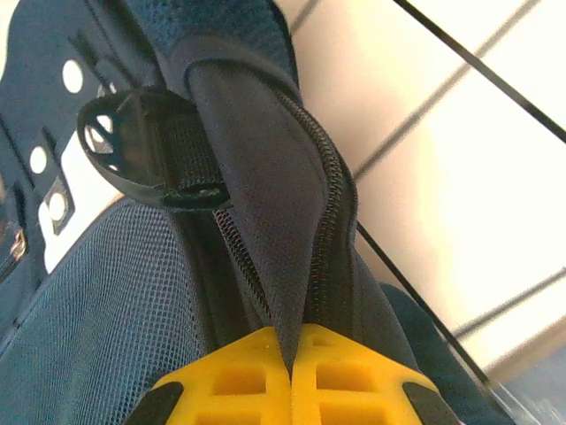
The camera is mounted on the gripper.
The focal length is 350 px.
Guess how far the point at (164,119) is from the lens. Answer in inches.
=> Depth: 4.3 inches.
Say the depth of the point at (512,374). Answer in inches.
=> I'd say 6.6 inches.
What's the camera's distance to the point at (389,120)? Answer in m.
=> It's 0.194 meters away.
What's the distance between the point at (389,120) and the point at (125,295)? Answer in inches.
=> About 6.2 inches apart.
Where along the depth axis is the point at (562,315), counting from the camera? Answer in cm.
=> 15.6 centimeters, roughly.
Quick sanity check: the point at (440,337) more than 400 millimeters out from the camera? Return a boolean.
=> false
